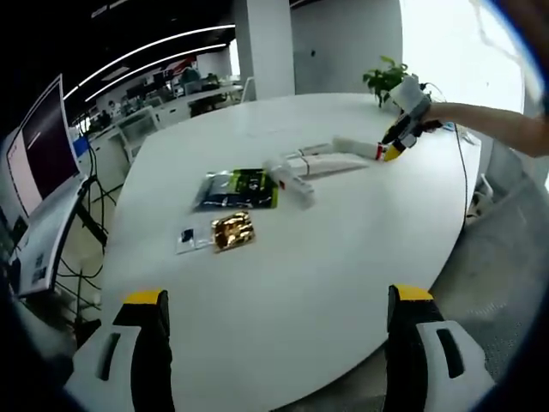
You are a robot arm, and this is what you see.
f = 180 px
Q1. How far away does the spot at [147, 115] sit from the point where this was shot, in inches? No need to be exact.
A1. 51 inches

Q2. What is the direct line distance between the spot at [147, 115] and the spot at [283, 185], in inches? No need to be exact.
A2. 72 inches

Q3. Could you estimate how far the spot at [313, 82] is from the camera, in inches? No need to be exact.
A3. 113 inches

